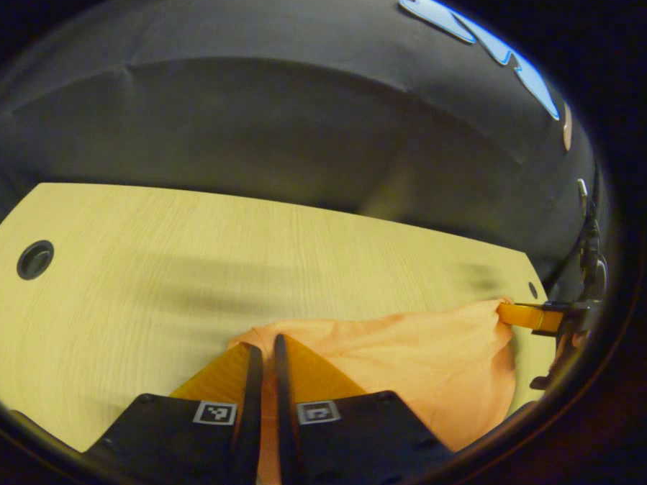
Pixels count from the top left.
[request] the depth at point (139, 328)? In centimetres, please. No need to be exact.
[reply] I'd estimate 13 centimetres.
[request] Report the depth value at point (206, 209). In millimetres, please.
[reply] 258 millimetres from the camera.
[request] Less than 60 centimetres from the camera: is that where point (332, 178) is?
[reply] Yes.
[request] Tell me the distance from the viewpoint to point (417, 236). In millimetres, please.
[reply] Depth: 359 millimetres.
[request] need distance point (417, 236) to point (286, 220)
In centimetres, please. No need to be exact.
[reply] It comes to 22 centimetres.
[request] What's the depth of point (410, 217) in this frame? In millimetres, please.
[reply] 376 millimetres or so.
